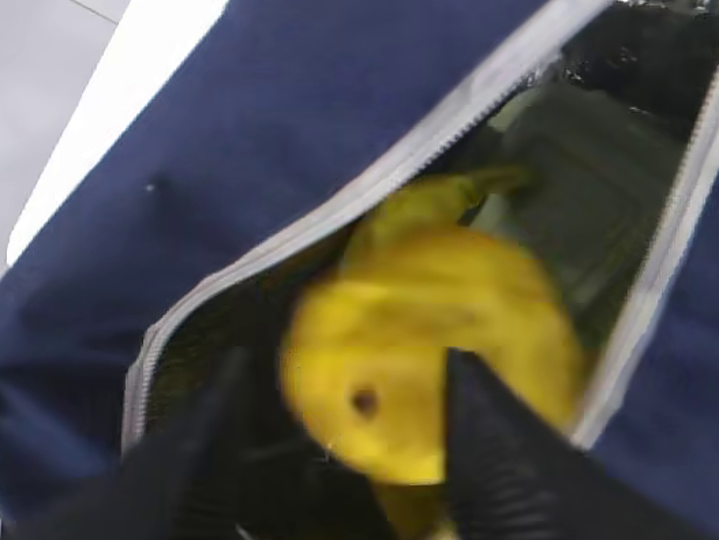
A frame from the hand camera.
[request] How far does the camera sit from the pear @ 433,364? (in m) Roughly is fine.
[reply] Depth: 0.18 m.
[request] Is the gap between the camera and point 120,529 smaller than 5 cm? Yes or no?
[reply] no
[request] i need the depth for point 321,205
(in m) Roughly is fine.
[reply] 0.14 m or so.
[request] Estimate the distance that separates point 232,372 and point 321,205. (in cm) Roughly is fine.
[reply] Best guess: 4 cm.
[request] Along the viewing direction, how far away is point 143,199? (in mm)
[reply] 144 mm.
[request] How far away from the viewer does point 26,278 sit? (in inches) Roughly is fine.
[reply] Point 26,278 sits about 6 in away.
